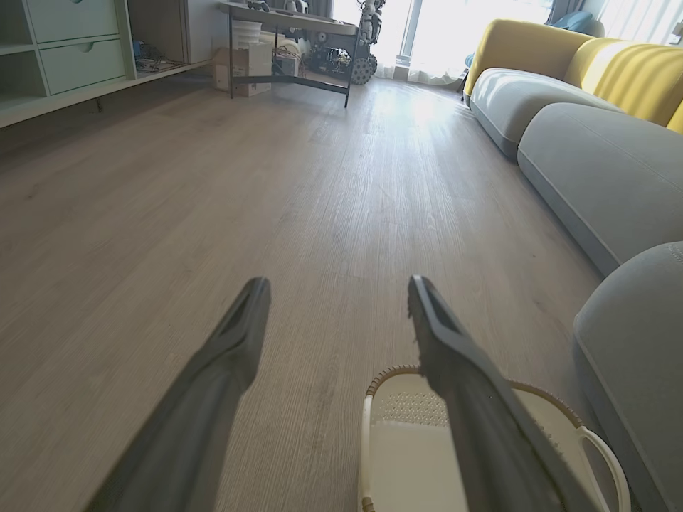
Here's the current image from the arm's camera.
Q: Work out whether the surface at <26, 20> or the surface at <399, 23> is the more distant one.
A: The surface at <399, 23>.
Q: How far does the basket @ <408, 427> lie from the point of view of this shot? If something is missing from the image, reply 'can't see it'.
A: 51.2 centimeters.
